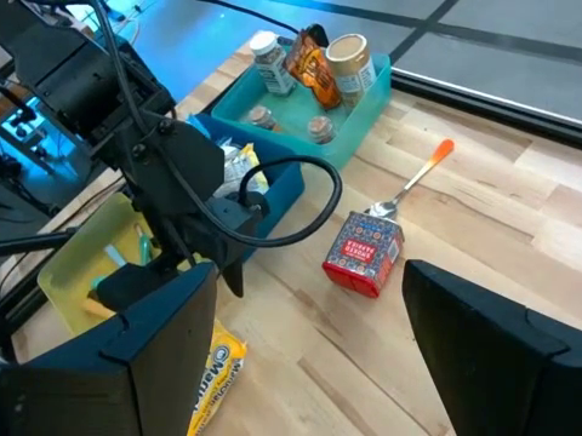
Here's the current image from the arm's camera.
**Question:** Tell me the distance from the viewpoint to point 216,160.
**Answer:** Approximately 11.4 inches.

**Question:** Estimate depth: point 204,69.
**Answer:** Estimated at 92.3 inches.

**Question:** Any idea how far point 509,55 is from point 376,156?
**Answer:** It comes to 59.7 inches.

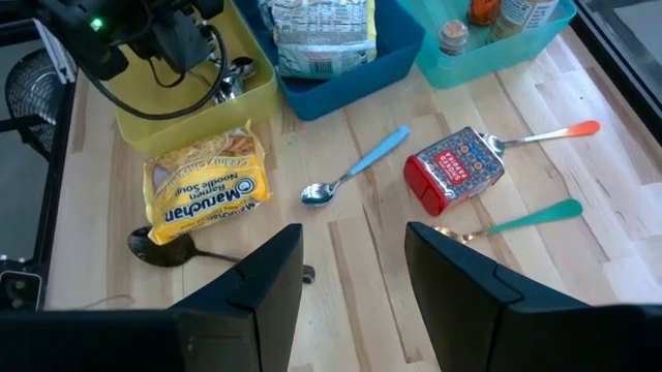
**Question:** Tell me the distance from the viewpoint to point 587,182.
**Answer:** Approximately 14.9 inches.

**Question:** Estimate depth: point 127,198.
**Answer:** Estimated at 16.0 inches.

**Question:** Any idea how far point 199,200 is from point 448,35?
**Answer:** It comes to 13.4 inches.

